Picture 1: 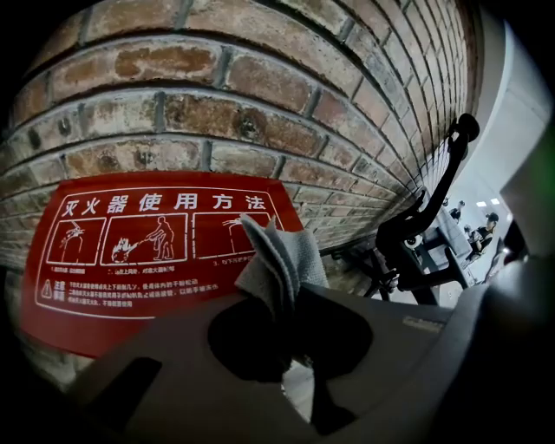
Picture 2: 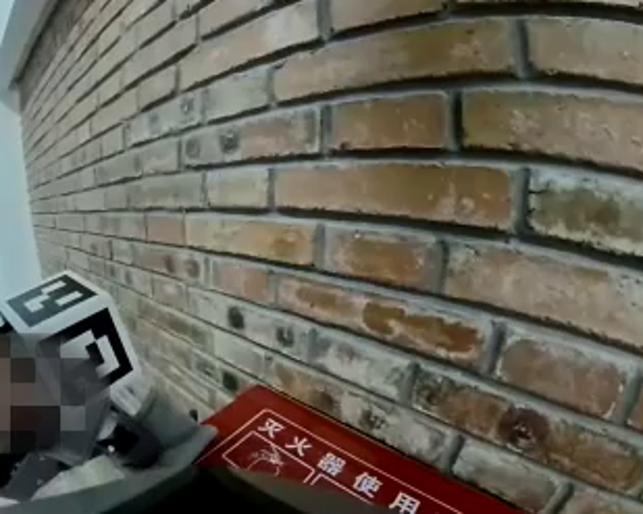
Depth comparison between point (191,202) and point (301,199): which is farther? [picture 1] My answer is point (301,199).
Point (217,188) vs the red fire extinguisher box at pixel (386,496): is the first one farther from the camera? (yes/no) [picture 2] yes
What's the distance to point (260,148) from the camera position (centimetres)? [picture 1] 18.1cm, roughly.
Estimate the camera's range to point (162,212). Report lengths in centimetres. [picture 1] Looks like 10.0cm.
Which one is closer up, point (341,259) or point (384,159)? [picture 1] Point (384,159), I think.
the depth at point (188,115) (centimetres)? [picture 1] The camera is 10.9cm from point (188,115).
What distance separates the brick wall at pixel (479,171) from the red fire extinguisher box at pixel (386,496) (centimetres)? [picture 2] 27.9cm
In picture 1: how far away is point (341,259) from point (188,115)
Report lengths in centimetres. Straight line: 104.8cm.
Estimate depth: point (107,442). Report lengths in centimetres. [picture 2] Close to 17.4cm.
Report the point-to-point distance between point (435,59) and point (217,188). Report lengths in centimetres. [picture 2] I get 28.9cm.
